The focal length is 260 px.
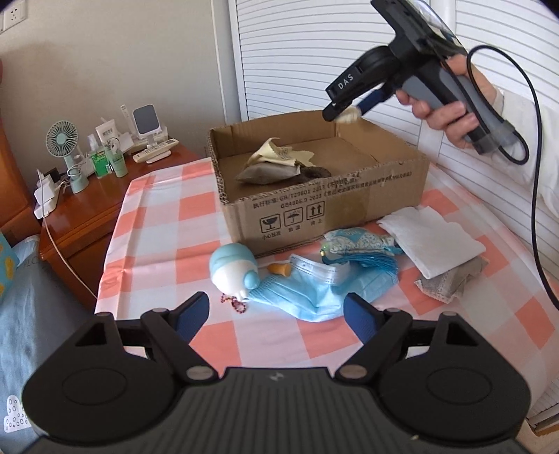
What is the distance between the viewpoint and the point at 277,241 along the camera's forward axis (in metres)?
0.274

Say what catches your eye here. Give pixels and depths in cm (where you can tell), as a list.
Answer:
- open cardboard box [314, 206]: 25.9 cm
- grey pouch [451, 279]: 21.1 cm
- white folded cloth [433, 241]: 24.4 cm
- wooden nightstand [87, 210]: 49.5 cm
- blue face mask [311, 293]: 22.6 cm
- brown scrunchie [316, 172]

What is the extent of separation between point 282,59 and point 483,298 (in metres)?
0.794

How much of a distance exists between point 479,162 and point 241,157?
17.78 inches

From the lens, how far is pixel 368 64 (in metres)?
0.188

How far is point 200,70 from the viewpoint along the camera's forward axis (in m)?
0.812

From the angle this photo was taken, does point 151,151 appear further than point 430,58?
Yes

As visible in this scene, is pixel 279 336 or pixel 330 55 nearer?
pixel 279 336

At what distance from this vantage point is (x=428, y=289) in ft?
0.723

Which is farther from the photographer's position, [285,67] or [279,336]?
[285,67]

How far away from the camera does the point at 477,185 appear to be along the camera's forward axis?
0.390 meters

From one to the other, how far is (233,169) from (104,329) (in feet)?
1.174

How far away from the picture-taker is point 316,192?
0.812 ft

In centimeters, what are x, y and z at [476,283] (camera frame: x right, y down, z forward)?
(22.1, 5.3, 22.2)

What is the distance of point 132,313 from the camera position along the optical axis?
0.763 feet

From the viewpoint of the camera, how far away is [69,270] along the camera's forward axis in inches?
18.13

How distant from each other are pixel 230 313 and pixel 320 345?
0.287ft

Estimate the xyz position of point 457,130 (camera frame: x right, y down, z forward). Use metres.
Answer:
(0.173, -0.100, 0.189)
